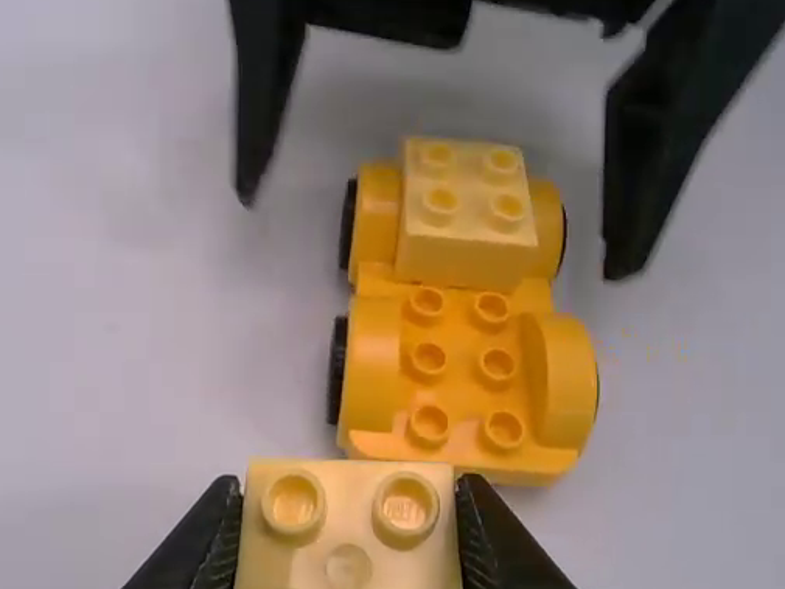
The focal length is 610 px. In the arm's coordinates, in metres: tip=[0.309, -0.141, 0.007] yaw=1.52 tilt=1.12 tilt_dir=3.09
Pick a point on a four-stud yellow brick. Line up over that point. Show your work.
Four-stud yellow brick: pixel (350, 564)
Spot straight below the gripper: (339, 513)
Gap right in the image ≈ 0.001 m
Gap up in the image ≈ -0.009 m
Image right, in the arm's axes = (cos(yaw), sin(yaw)) = (cos(1.52), sin(1.52)) = (0.051, 0.999)
Image up, in the arm's axes = (-sin(yaw), cos(yaw)) = (-0.999, 0.051)
Move = gap right × image right + gap up × image up = 0.001 × (0.051, 0.999) + (-0.009) × (-0.999, 0.051) = (0.009, 0.001) m
Target = tip + move = (0.309, -0.141) + (0.009, 0.001) = (0.318, -0.140) m
Length of the move = √(0.009² + 0.001²) = 0.009 m
Already lined up (within 0.02 m)? 0.009 < 0.02, so yes
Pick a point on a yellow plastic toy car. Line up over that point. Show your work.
Yellow plastic toy car: pixel (459, 365)
Spot straight below the gripper: (339, 513)
Gap right in the image ≈ 0.028 m
Gap up in the image ≈ 0.043 m
Image right, in the arm's axes = (cos(yaw), sin(yaw)) = (cos(1.52), sin(1.52)) = (0.051, 0.999)
Image up, in the arm's axes = (-sin(yaw), cos(yaw)) = (-0.999, 0.051)
Move = gap right × image right + gap up × image up = 0.028 × (0.051, 0.999) + 0.043 × (-0.999, 0.051) = (-0.042, 0.030) m
Target = tip + move = (0.309, -0.141) + (-0.042, 0.030) = (0.267, -0.111) m
Length of the move = √((-0.042)² + 0.030²) = 0.052 m
Already lined up (within 0.02 m)? 0.052 ≥ 0.02, so no
